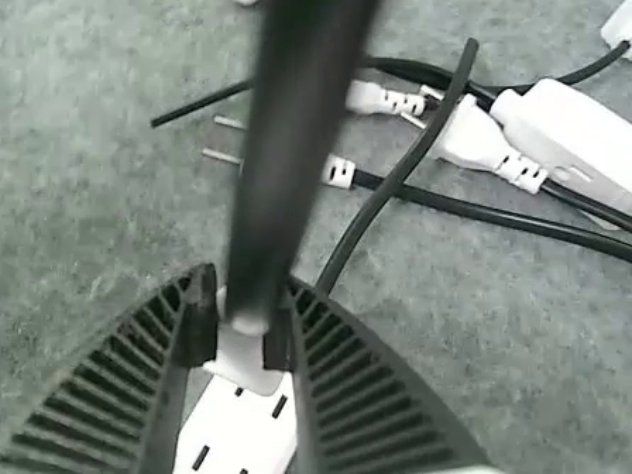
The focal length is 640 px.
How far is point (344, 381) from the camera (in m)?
0.099
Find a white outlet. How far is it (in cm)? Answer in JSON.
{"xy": [239, 433], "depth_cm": 18.0}
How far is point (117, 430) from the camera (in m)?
0.087
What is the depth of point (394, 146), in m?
0.223
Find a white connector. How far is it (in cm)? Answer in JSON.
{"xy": [471, 143], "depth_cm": 21.0}
